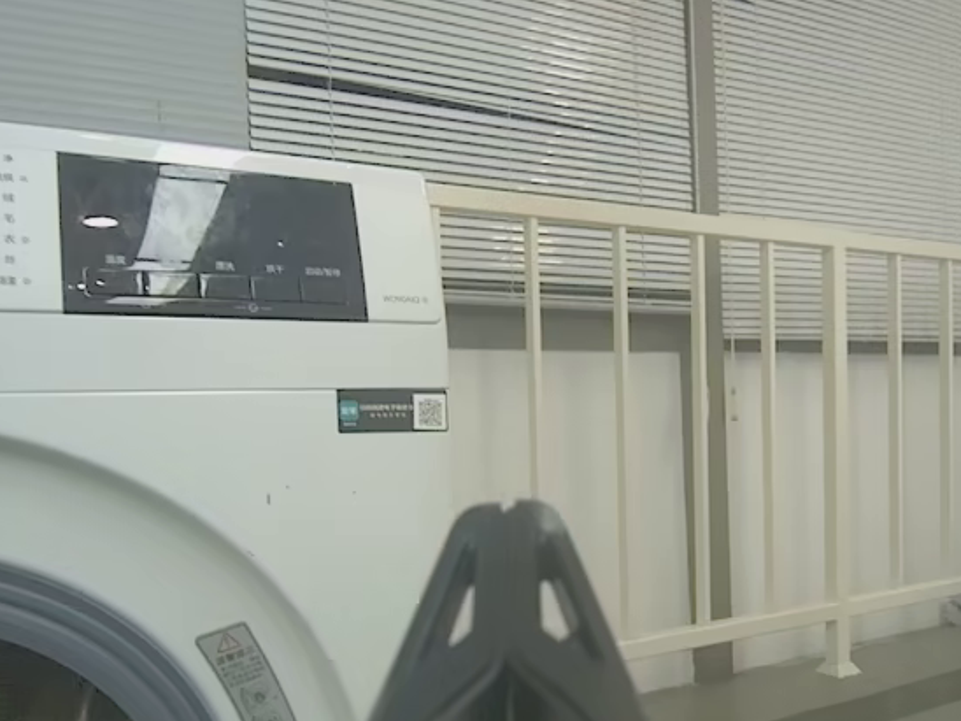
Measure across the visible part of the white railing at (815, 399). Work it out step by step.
Physical size ≈ 77.6 cm
Opposite edges: (791, 629), (834, 226)
Size in the image = √((834 − 791)² + (629 − 226)²) = 405 px
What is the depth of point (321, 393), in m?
0.463
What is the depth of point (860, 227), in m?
1.882
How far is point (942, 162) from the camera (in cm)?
201.1
